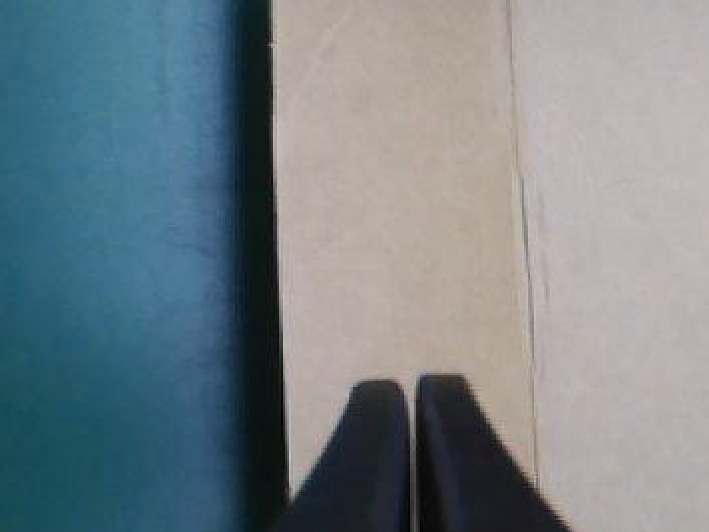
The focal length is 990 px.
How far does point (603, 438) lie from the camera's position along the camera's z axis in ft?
1.097

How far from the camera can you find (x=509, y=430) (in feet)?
1.063

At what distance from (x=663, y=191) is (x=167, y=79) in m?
0.175

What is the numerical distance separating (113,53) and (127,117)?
0.020 meters

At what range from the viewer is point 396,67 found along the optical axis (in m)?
0.304

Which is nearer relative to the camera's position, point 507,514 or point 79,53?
point 507,514

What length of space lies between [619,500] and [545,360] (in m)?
0.053

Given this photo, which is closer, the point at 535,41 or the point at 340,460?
the point at 340,460

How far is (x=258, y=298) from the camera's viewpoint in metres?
0.308

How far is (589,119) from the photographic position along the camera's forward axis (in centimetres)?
34.2

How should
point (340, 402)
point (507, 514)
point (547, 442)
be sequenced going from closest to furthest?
point (507, 514), point (340, 402), point (547, 442)

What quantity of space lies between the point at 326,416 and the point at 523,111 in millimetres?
131

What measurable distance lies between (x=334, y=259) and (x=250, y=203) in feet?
0.144

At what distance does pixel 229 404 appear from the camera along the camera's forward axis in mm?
303

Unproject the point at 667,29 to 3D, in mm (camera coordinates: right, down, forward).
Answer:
(115, -87, 354)

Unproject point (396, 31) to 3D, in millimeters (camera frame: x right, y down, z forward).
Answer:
(13, -74, 306)

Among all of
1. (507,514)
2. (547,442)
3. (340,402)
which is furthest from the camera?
(547,442)

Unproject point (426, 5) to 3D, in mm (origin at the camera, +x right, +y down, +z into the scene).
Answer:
(23, -85, 317)

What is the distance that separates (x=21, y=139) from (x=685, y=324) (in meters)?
0.227

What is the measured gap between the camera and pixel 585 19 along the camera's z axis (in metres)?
0.346

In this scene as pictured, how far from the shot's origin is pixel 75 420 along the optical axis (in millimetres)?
291

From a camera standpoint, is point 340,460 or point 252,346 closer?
point 340,460

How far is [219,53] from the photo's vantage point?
0.310m
